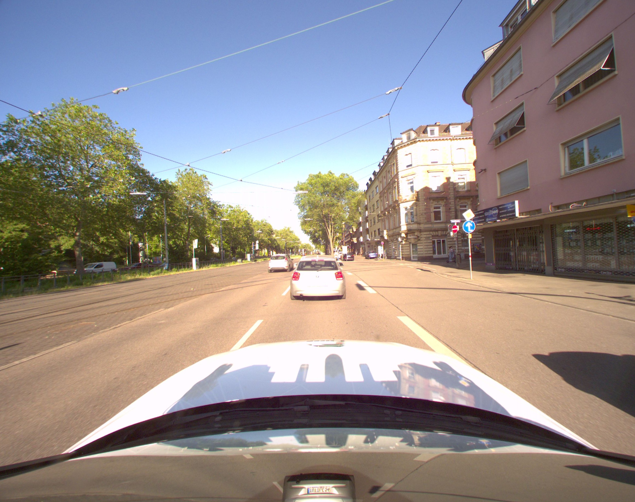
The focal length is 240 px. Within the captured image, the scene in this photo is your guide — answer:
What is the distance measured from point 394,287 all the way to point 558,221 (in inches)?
337

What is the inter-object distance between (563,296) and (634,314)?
6.09 feet

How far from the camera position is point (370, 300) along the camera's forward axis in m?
7.21

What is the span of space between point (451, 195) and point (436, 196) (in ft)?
6.23

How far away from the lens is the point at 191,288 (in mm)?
10730

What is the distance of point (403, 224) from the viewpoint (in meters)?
31.4

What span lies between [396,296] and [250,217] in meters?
76.9

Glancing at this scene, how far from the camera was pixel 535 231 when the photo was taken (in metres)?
13.1

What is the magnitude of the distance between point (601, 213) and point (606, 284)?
2.81 metres

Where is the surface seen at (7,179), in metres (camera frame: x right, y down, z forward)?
(-28.72, -6.31, 21.73)

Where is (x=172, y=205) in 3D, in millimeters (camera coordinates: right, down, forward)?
(-23780, -6912, 37814)

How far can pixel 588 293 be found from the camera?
7336mm

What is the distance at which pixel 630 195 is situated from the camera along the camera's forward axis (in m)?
7.60

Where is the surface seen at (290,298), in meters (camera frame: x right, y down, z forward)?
(-0.95, 1.48, 7.28)

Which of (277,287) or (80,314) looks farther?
(277,287)

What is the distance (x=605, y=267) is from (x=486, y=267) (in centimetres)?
709

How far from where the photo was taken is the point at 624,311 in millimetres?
5439

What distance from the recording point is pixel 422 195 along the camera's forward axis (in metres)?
30.6

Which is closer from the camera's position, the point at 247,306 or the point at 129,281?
the point at 247,306

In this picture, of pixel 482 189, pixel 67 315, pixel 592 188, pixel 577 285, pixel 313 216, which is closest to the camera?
pixel 67 315

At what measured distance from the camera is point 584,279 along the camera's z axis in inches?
388

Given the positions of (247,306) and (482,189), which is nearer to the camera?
(247,306)

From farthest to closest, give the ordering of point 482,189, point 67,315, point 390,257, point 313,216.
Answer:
point 313,216, point 390,257, point 482,189, point 67,315
